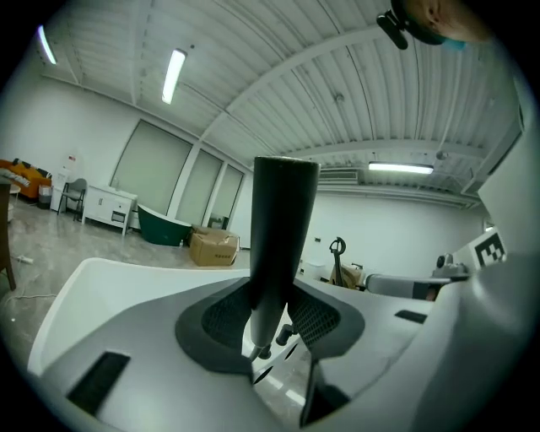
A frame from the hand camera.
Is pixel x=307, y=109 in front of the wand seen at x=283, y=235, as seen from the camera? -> no
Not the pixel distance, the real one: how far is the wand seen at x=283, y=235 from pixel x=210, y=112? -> ~320.3 centimeters
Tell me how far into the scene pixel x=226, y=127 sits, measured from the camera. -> ~253.4 centimeters
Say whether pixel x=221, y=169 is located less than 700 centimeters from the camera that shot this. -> yes
